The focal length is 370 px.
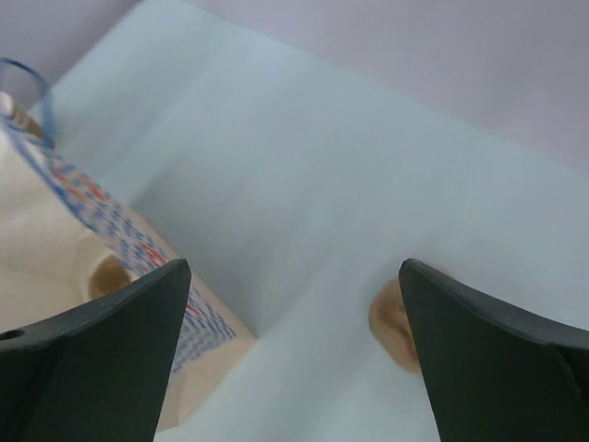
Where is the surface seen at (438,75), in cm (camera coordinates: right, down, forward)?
(20.9, -21.2, 53.4)

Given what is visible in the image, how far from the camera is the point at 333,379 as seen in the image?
0.47 metres

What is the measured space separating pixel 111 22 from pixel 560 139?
896 millimetres

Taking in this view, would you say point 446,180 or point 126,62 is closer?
point 446,180

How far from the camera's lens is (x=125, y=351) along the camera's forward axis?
0.10 m

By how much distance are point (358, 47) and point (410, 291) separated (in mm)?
540

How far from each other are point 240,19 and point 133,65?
9.14 inches

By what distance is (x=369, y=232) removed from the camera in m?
0.54

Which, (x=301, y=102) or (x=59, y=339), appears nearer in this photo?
(x=59, y=339)

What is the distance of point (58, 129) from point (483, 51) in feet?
2.35

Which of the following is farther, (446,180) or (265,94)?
(265,94)

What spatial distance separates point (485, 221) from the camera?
0.52 m

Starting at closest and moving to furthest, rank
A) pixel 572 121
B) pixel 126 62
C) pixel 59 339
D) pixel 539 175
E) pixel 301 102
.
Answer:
pixel 59 339, pixel 572 121, pixel 539 175, pixel 301 102, pixel 126 62

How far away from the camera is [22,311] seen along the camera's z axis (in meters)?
0.41

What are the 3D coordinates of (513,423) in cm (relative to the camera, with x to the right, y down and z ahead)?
(4.4, 4.1, 7.5)

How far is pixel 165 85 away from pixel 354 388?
24.22 inches

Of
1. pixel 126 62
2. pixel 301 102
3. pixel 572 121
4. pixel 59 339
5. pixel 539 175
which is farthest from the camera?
pixel 126 62

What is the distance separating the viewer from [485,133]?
22.44 inches

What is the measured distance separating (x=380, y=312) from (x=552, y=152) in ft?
1.17

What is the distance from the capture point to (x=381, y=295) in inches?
16.48

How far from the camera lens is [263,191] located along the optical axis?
1.916ft

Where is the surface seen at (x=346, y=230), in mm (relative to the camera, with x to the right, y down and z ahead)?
(75, 13, 543)

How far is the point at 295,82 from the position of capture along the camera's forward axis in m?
0.66
